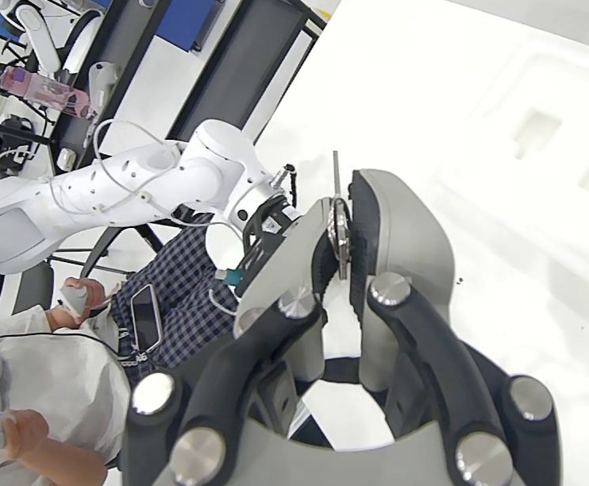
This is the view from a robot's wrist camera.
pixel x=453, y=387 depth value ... 3 inches.
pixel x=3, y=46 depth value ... 120 inches.
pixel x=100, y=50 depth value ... 45 inches.
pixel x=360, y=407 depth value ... 21 inches.
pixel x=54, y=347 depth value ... 39 inches.
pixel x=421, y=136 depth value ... 20 inches.
